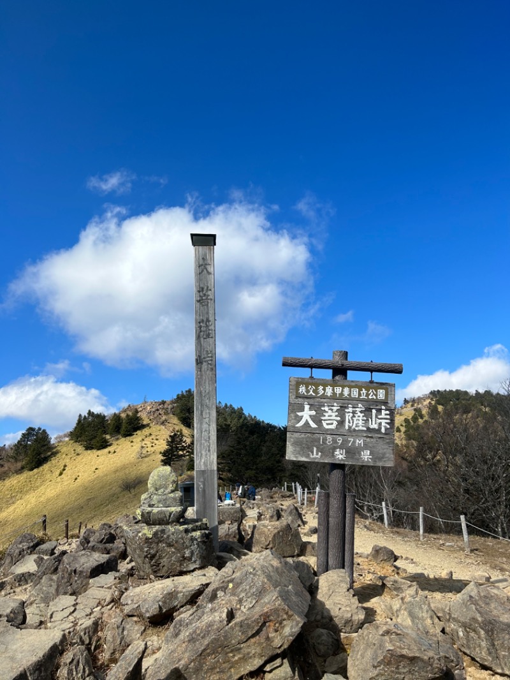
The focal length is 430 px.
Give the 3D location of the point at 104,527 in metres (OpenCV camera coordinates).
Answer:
(-4.59, 5.69, 13.22)

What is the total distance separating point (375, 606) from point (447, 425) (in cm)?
2477

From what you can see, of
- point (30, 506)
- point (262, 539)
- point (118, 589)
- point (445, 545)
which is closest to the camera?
point (118, 589)

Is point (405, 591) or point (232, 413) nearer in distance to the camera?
point (405, 591)

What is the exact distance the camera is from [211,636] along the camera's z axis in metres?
4.36

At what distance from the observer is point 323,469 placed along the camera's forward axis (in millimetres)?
38125

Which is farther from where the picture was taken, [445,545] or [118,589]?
[445,545]

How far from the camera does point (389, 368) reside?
7801 mm

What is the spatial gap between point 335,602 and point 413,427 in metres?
44.2

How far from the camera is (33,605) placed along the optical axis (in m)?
7.29

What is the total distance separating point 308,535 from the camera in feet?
48.0

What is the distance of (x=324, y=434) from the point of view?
7.53 meters

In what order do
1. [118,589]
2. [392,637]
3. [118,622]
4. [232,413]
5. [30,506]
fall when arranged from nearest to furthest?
[392,637], [118,622], [118,589], [30,506], [232,413]

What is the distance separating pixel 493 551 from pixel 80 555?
40.5 feet

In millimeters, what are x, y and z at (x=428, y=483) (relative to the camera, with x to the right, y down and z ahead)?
(10554, 8766, 26484)

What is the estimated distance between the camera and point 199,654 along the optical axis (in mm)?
4273

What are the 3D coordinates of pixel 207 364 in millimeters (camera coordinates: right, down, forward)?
(-1099, 568, 10047)

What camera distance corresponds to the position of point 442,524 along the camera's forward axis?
19922 mm

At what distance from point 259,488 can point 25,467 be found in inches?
1218

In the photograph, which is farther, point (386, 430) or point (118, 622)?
point (386, 430)

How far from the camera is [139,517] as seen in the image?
7852 mm

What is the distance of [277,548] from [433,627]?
5227 mm

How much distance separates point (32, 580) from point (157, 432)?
143ft
